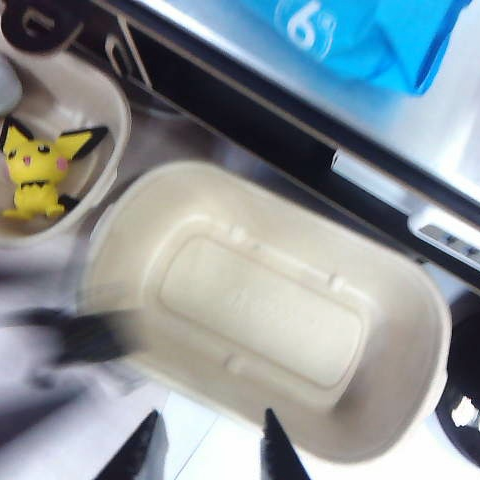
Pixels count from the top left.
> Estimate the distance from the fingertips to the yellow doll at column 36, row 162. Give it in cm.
I estimate 23.1 centimetres.
